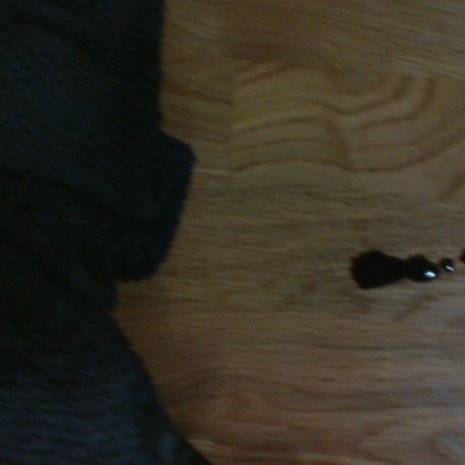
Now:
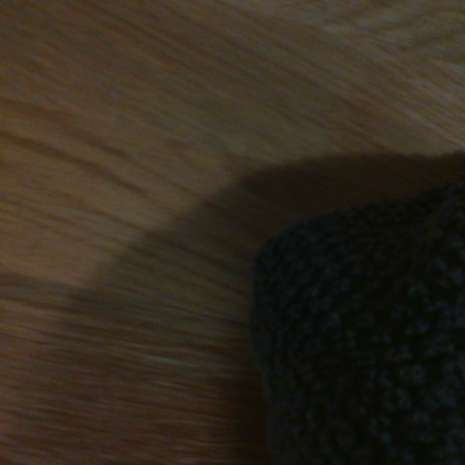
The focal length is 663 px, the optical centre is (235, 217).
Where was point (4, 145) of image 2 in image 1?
out of view
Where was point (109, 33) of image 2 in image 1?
out of view
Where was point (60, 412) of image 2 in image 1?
out of view
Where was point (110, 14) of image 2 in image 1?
out of view
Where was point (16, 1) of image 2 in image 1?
out of view
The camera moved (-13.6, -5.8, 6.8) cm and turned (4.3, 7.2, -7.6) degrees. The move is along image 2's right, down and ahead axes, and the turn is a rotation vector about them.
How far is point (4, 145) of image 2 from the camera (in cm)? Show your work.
Match in image 1: out of view, so can't triangulate
Depth by eye ≈ 19.3 cm
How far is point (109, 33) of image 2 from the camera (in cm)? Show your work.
Match in image 1: out of view, so can't triangulate
Depth by eye ≈ 20.8 cm
